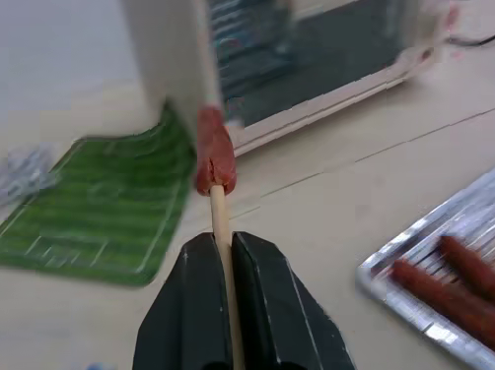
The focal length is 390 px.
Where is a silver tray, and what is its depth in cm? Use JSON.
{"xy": [476, 215], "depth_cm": 30.5}
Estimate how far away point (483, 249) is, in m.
0.280
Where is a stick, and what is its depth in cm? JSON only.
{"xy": [218, 198], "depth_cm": 12.0}
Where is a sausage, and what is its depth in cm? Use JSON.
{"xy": [483, 278], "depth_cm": 25.5}
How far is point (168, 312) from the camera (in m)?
0.070
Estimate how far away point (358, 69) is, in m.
0.392
